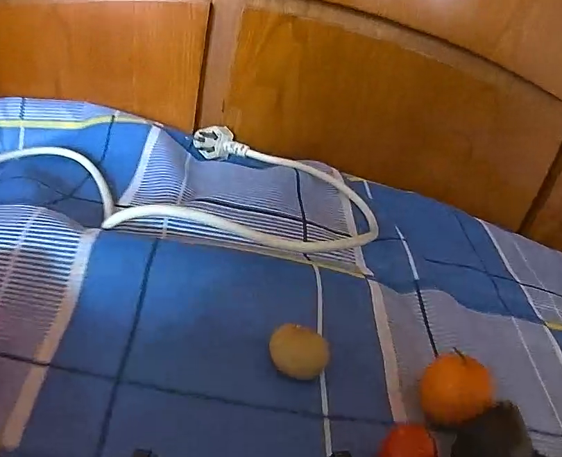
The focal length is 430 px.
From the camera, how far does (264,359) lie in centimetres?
19.8

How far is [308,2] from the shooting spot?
1.132 feet

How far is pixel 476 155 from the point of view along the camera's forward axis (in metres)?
0.43

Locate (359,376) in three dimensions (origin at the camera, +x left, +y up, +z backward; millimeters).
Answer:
(-41, -74, -207)

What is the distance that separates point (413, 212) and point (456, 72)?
154 mm

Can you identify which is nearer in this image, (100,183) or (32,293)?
(32,293)

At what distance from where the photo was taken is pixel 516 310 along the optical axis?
12.06 inches

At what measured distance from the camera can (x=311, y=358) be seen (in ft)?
0.63

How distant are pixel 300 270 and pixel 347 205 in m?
0.11

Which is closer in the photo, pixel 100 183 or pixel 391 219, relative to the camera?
pixel 100 183

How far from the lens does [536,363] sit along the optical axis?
25.8 cm

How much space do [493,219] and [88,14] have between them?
474 mm

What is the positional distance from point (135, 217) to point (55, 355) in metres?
0.09

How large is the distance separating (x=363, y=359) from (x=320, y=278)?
59 mm

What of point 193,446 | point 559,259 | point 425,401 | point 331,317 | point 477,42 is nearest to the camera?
point 193,446

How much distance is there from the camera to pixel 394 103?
397 mm

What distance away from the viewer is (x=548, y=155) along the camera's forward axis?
1.393ft

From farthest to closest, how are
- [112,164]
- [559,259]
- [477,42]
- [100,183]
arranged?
[559,259] → [477,42] → [112,164] → [100,183]

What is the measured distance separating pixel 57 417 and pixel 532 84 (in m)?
0.49

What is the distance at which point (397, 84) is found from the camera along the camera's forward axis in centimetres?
38.6

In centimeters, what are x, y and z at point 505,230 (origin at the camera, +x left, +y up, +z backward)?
(-25.0, 1.3, -43.4)

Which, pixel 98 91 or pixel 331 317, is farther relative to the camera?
pixel 98 91

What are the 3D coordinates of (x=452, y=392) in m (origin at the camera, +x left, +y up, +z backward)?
(-0.085, -0.074, -0.183)
